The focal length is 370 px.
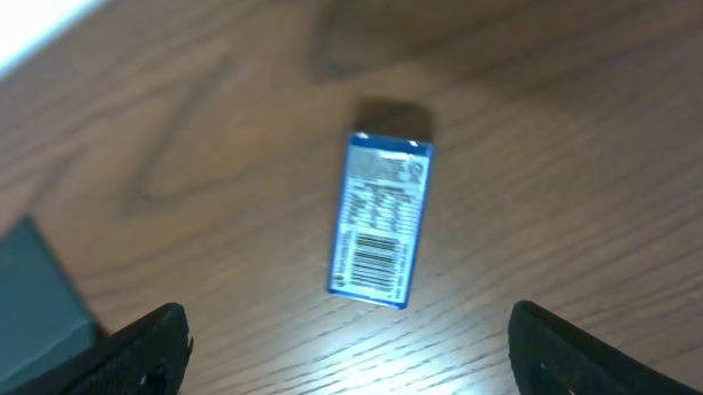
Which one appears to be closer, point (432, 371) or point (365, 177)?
point (365, 177)

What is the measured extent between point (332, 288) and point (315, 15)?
134mm

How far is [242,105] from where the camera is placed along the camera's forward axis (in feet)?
0.641

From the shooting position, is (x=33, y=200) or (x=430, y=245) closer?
(x=430, y=245)

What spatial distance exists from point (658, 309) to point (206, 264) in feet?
0.744

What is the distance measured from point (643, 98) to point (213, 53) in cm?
20.6

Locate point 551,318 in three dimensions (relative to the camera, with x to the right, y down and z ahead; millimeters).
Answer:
(43, 26, 81)

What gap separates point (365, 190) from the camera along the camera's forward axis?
166 millimetres

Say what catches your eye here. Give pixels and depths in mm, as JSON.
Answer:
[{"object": "container", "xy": [26, 294], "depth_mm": 236}]

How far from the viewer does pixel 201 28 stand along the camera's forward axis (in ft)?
0.638

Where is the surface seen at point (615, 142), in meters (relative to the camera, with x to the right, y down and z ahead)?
(0.118, -0.024, 0.167)

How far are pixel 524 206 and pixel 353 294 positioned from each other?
3.57 inches

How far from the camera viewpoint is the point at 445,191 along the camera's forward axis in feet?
0.599

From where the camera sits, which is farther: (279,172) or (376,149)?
(279,172)

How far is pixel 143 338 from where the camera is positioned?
74mm

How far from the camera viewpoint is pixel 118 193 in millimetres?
215

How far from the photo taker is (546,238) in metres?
0.177

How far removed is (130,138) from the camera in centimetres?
20.9
